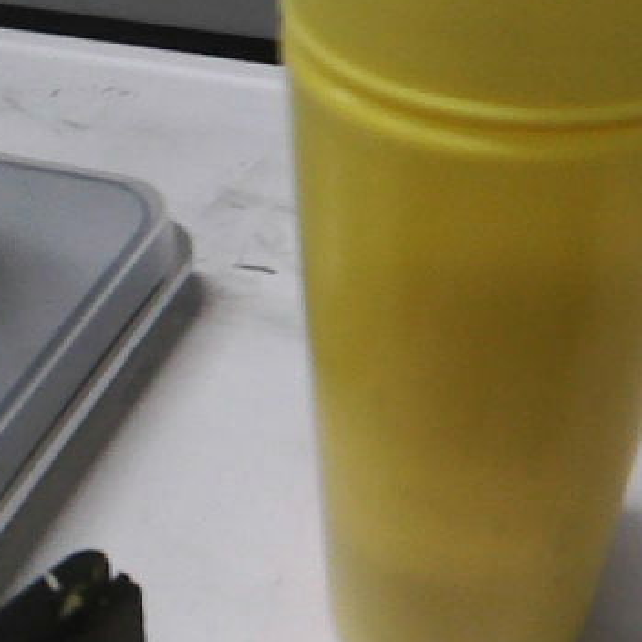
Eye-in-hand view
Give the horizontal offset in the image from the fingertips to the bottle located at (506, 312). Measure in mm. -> It's 10 mm to the right.
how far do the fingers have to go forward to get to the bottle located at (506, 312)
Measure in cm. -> 1.5 cm.
